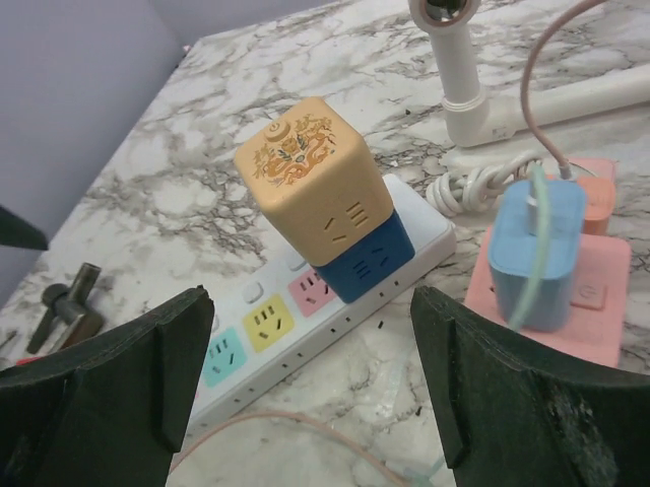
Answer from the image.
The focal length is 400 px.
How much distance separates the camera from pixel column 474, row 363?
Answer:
Around 9.3 centimeters.
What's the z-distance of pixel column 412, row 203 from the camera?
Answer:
Around 28.9 centimeters.
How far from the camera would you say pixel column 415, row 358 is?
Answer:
Roughly 26.1 centimeters.
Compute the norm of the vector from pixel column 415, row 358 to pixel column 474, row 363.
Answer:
Estimated: 17.6 centimeters.
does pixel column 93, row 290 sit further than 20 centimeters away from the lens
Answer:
yes
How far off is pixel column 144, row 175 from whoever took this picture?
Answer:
It's roughly 53.4 centimeters from the lens.
